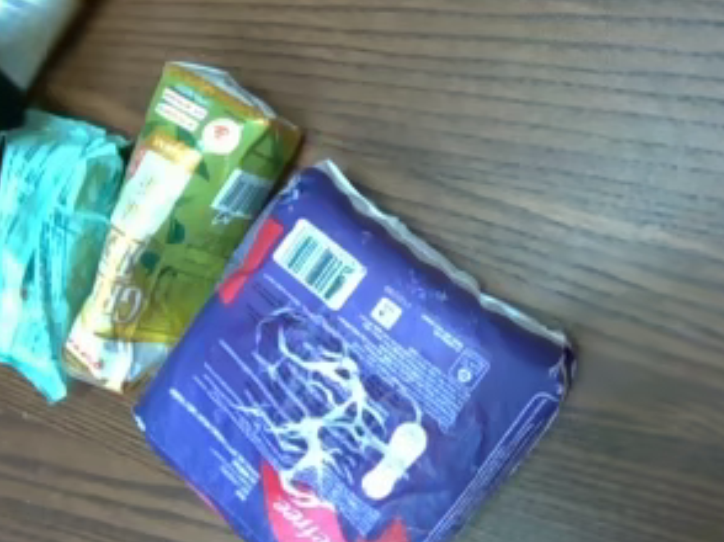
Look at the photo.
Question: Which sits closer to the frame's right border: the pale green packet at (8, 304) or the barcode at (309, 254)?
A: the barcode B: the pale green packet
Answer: A

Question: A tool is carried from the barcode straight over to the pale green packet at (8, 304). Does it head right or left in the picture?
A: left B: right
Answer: A

